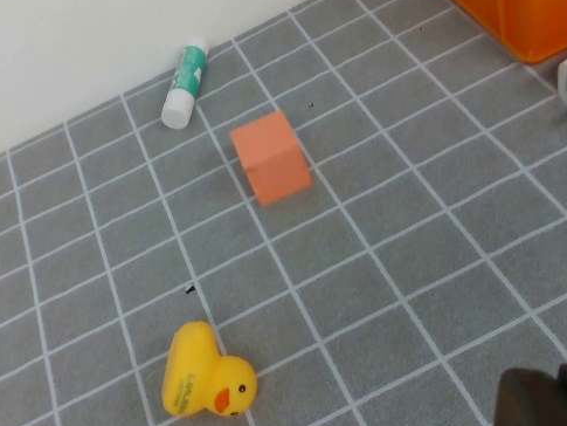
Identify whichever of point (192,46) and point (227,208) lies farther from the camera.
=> point (192,46)
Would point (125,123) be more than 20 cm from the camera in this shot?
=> yes
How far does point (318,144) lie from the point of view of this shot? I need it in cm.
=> 46.9
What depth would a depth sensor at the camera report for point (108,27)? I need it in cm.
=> 53.2
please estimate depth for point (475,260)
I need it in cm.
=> 37.8
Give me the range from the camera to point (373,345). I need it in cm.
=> 36.2
